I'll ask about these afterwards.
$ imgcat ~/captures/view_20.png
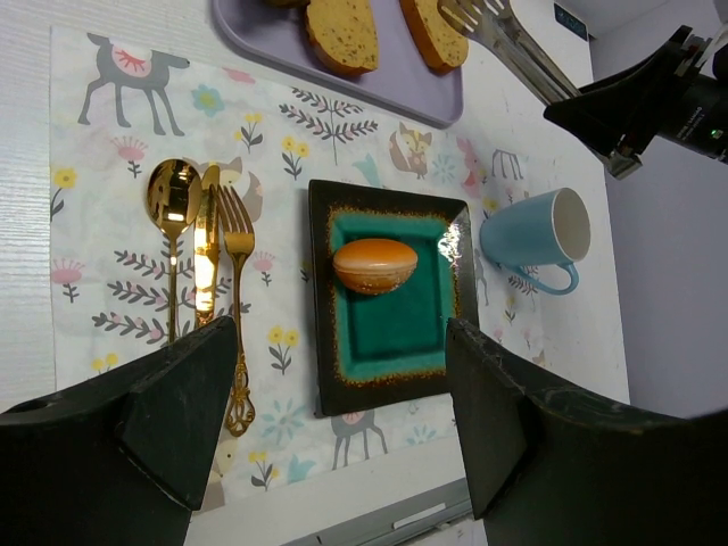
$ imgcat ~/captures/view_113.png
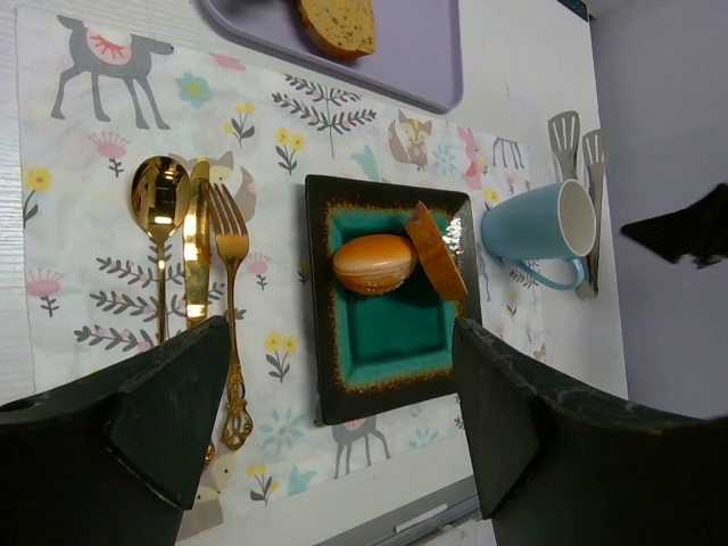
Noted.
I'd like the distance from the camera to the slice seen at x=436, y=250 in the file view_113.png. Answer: The camera is 367mm from the slice seen at x=436, y=250 in the file view_113.png.
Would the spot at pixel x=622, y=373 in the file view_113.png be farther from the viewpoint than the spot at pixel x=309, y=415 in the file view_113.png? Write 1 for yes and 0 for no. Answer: 1
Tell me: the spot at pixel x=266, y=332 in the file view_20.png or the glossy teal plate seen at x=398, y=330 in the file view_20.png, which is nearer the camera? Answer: The spot at pixel x=266, y=332 in the file view_20.png is closest.
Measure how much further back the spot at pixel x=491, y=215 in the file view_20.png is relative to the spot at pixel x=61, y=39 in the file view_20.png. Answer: I'd say 264mm.
